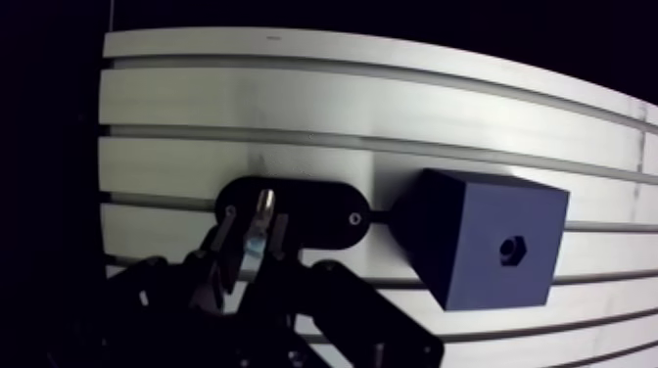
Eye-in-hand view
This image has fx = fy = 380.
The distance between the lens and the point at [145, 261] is 0.13 m.
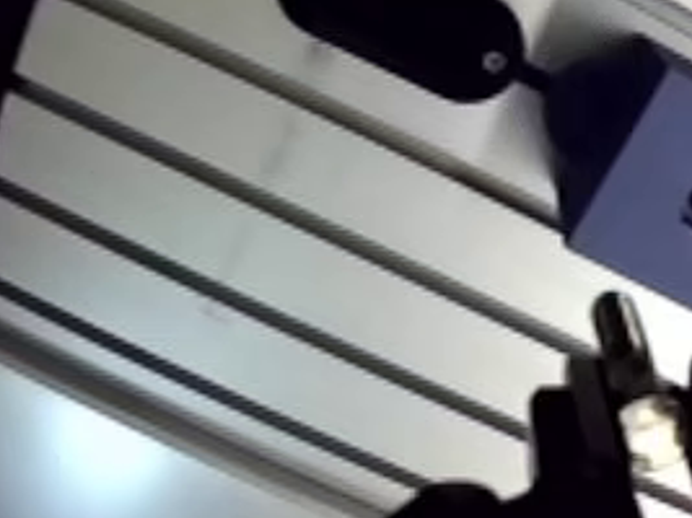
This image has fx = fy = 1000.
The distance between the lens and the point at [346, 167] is 0.42 m.
